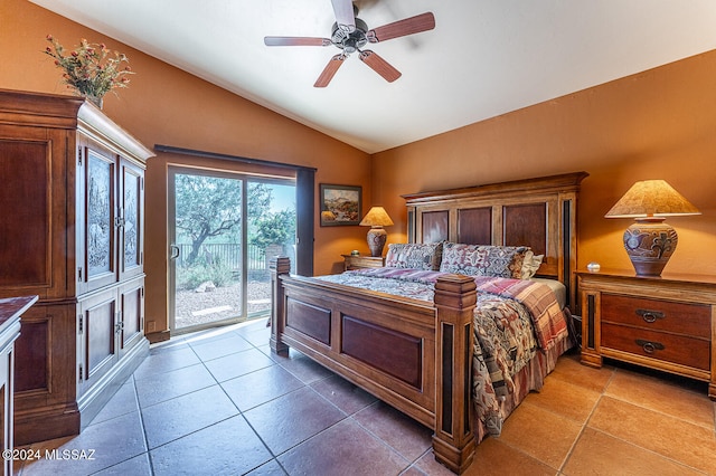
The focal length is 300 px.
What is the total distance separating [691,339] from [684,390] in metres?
0.40

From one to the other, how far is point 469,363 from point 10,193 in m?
2.68

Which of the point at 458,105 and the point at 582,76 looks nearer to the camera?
the point at 582,76

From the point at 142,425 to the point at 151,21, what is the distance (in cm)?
330

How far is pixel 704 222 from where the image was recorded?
2451 millimetres

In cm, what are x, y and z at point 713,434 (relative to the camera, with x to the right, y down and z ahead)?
(202, 112, 171)

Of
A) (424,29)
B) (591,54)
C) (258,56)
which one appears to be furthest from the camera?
(258,56)

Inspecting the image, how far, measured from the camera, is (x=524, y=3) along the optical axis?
6.73ft

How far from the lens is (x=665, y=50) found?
2410mm

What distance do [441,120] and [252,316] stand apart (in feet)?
11.7

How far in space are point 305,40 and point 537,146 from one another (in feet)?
8.60

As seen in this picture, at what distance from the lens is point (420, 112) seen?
3.64m

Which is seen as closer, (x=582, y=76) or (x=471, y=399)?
(x=471, y=399)

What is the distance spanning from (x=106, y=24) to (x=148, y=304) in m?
2.80

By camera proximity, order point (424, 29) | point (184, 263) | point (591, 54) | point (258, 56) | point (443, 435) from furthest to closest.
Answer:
point (184, 263)
point (258, 56)
point (591, 54)
point (424, 29)
point (443, 435)

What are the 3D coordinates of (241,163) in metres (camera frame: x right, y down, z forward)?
(-1.49, -0.95, 3.82)

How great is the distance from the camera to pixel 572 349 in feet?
9.55

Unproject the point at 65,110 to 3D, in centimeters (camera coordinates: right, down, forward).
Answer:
(-169, -74, 174)

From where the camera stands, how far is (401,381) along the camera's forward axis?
1.80 metres

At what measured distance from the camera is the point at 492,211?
3449 mm

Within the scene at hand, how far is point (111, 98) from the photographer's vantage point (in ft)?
9.95

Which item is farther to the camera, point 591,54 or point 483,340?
point 591,54

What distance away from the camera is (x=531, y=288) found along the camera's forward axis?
2.45 metres
